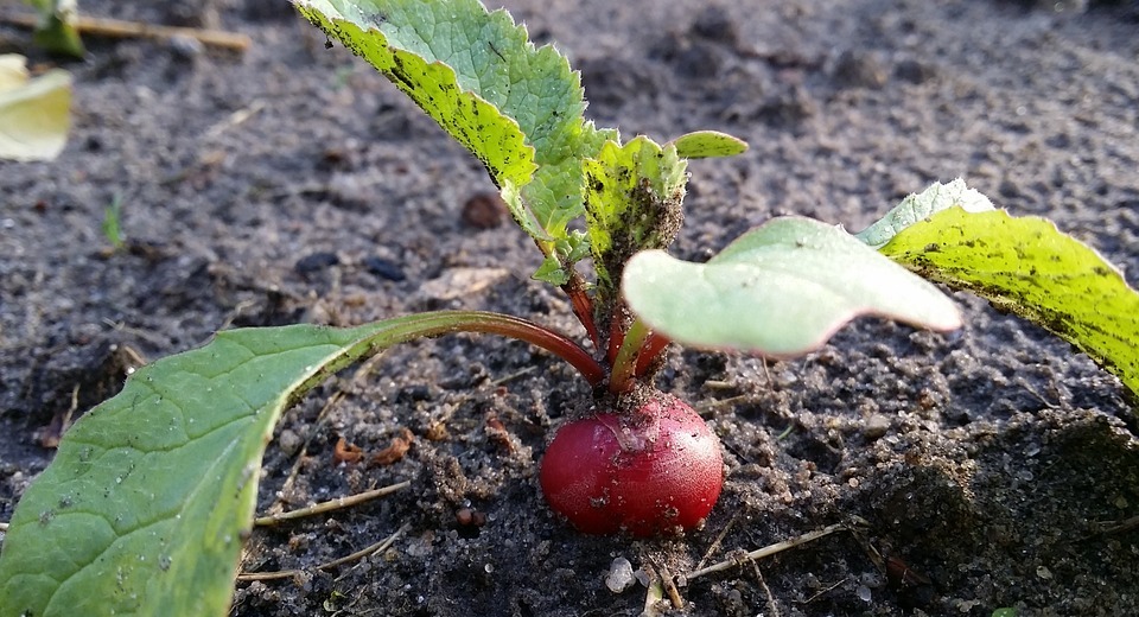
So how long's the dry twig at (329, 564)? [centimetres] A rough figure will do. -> 3
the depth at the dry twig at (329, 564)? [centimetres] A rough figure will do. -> 18
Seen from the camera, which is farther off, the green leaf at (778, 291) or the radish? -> radish
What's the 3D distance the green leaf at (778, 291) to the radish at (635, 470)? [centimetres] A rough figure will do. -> 4
